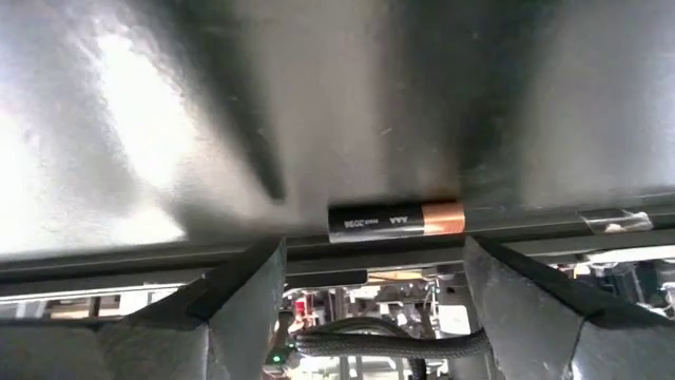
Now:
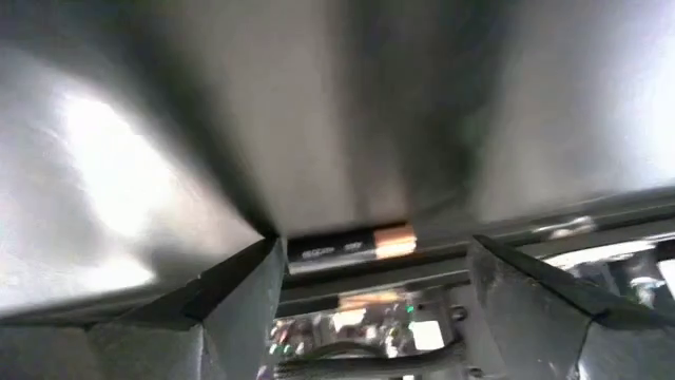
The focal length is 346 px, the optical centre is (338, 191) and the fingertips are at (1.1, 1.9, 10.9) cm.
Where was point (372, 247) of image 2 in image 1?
[420, 222]
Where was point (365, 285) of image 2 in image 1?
[397, 263]
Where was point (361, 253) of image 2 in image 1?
[406, 228]
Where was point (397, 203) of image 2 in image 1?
[443, 180]
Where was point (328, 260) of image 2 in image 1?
[370, 232]
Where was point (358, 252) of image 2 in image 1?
[403, 227]
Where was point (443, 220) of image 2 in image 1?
[493, 201]
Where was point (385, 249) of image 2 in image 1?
[433, 226]
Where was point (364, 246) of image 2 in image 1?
[410, 221]
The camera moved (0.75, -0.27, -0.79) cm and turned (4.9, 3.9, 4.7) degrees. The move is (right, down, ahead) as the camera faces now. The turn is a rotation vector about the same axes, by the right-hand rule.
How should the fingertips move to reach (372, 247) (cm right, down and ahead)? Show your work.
In image 1: (420, 222)
Lens distortion: small
Corrected for the turn = (420, 222) rotated by (-4.9, -3.9, -4.7) degrees = (400, 246)
Shift in x = 400 - 372 = 28 px
Pixels from centre = 400 - 338 = 62 px
Depth = (focal length × move right - pixels from centre × move ahead) / shift = (346 × 0.75 - 62 × (-0.79)) / 28 = (259.5 - (-48.98)) / 28 = 308.48 / 28 = 11.0 cm
Right of the camera = (x - centre x) × depth / focal length = (372 - 338) × 11.0 / 346 = 1.1 cm
Down from the camera = (y - centre y) × depth / focal length = (247 - 191) × 11.0 / 346 = 1.8 cm
From the fingertips = (right, down, depth) - fingertips = (1.1, 1.8, 11.0) - (1.1, 1.9, 10.9) = (0.0, -0.1, 0.1) cm
Between the fingers? yes
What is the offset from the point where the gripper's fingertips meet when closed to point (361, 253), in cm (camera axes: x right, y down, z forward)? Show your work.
In image 1: (406, 228)
Lens distortion: small
Corrected for the turn = (406, 228) rotated by (-4.9, -3.9, -4.7) degrees = (387, 253)
Shift in x = 387 - 361 = 26 px
Pixels from centre = 387 - 338 = 49 px
Depth = (focal length × move right - pixels from centre × move ahead) / shift = (346 × 0.75 - 49 × (-0.79)) / 26 = (259.5 - (-38.71)) / 26 = 298.21 / 26 = 11.5 cm
Right of the camera = (x - centre x) × depth / focal length = (361 - 338) × 11.5 / 346 = 0.8 cm
Down from the camera = (y - centre y) × depth / focal length = (253 - 191) × 11.5 / 346 = 2.1 cm
From the fingertips = (right, down, depth) - fingertips = (0.8, 2.1, 11.5) - (1.1, 1.9, 10.9) = (-0.3, 0.2, 0.6) cm
Between the fingers? yes
